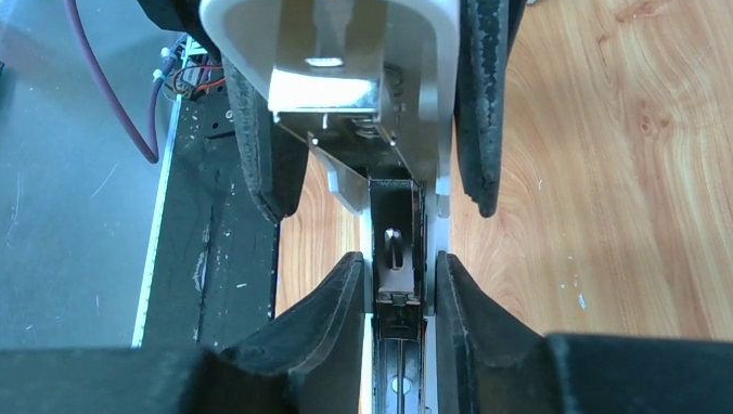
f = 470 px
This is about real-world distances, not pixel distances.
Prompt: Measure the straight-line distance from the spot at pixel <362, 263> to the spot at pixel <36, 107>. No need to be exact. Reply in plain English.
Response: A straight line from the spot at pixel <362, 263> to the spot at pixel <36, 107> would be 60 cm long.

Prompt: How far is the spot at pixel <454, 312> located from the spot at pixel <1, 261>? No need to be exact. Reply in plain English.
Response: The vector from the spot at pixel <454, 312> to the spot at pixel <1, 261> has a length of 56 cm.

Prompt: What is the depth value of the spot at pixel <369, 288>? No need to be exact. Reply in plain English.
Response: The distance from the camera to the spot at pixel <369, 288> is 13 cm.

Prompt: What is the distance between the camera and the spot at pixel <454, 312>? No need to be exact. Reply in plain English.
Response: Along the camera's viewing axis, the spot at pixel <454, 312> is 9 cm out.

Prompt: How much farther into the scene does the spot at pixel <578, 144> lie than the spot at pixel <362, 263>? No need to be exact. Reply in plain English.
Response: Along the optical axis, the spot at pixel <578, 144> lies beyond the spot at pixel <362, 263> by 16 cm.

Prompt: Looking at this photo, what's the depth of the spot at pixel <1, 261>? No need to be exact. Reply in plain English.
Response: In this image, the depth of the spot at pixel <1, 261> is roughly 49 cm.

